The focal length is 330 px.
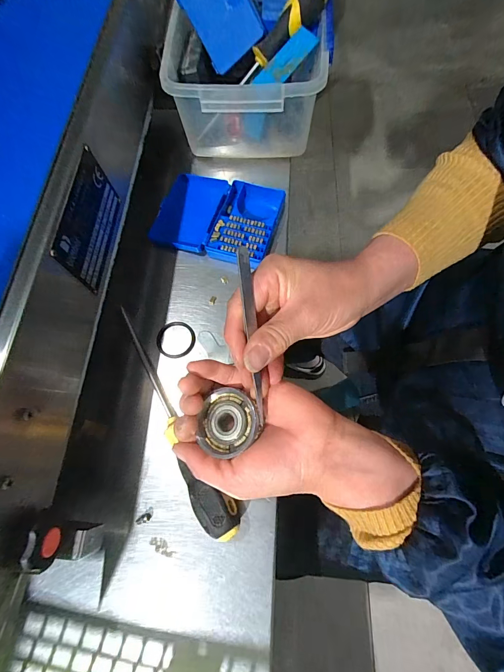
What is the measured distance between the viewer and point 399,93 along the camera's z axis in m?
1.35

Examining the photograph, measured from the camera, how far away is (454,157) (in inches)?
11.42

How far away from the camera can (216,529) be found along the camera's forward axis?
27.0cm

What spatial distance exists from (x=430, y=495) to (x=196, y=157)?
17.75 inches

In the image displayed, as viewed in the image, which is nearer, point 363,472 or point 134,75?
point 363,472

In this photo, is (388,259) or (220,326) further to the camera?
(220,326)

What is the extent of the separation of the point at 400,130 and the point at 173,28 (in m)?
1.22

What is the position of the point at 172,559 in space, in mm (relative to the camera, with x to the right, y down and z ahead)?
(-70, 195, 290)

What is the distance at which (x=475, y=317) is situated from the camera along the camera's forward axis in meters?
0.30

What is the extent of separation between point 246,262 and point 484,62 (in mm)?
1834

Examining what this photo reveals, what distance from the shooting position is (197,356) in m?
0.35

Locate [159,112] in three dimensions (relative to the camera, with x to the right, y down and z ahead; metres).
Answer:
(-0.124, -0.302, 0.449)

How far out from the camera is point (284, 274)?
0.761 ft

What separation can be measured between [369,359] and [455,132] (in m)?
1.30

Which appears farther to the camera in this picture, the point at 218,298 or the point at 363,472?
the point at 218,298

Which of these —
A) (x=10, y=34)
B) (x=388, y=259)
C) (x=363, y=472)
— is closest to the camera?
(x=363, y=472)

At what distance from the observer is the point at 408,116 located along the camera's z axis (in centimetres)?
133.2

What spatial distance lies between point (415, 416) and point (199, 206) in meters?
0.37

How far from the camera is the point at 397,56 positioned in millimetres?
1382

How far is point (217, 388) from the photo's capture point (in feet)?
0.81

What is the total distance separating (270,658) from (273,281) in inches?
11.72

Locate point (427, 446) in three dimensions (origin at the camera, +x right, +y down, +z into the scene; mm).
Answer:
(176, 110, 331)

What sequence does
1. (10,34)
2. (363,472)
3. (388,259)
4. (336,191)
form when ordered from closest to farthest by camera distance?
(363,472) → (388,259) → (10,34) → (336,191)
